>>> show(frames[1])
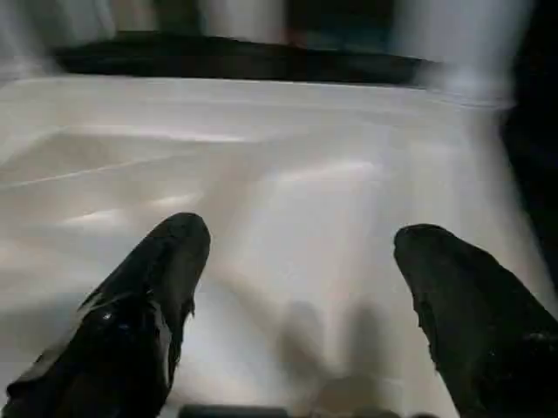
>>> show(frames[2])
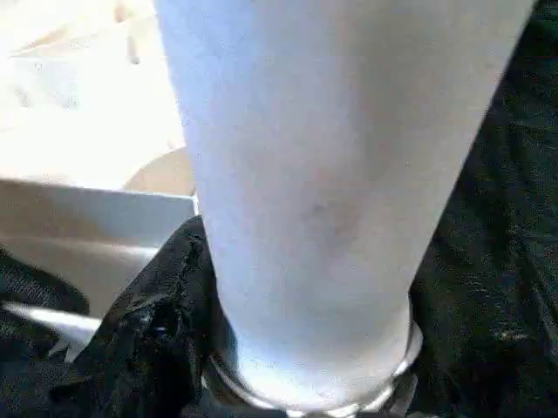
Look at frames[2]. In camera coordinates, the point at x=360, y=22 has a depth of three centimetres.
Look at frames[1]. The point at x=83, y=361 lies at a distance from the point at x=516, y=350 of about seven centimetres.
